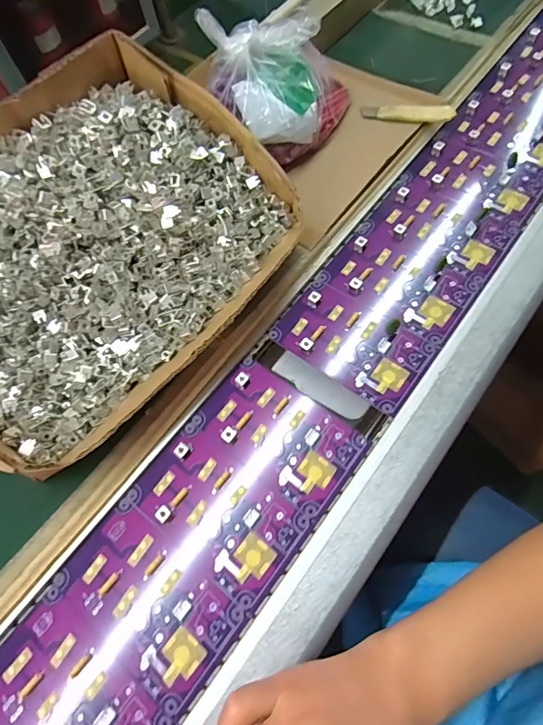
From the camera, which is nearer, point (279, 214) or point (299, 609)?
point (299, 609)

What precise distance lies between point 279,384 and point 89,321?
18.2 centimetres

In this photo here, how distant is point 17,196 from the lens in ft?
1.242

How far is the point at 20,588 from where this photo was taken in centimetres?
33.6

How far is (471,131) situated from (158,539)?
21.83 inches

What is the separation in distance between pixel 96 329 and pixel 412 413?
0.289 m

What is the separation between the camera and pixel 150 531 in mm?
354

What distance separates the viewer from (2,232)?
0.376m

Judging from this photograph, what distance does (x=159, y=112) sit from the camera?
41.3cm

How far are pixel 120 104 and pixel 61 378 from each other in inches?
10.46

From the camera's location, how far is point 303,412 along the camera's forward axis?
0.384 metres

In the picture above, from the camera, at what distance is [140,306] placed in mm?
386

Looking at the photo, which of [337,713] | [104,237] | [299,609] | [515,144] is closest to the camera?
[337,713]

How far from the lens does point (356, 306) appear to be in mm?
425

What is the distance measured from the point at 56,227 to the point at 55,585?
0.303 meters

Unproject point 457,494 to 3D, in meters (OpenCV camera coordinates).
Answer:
(0.564, 0.401, 1.294)

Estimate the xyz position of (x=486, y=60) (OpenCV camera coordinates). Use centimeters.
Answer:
(28.6, -40.1, 56.6)

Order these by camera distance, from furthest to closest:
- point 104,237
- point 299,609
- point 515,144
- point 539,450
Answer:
1. point 539,450
2. point 515,144
3. point 104,237
4. point 299,609

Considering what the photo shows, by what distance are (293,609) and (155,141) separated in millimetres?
424

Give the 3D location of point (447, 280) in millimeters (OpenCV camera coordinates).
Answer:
(178, -82, 429)

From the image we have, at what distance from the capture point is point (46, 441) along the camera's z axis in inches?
13.89

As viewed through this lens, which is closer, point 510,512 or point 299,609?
point 299,609
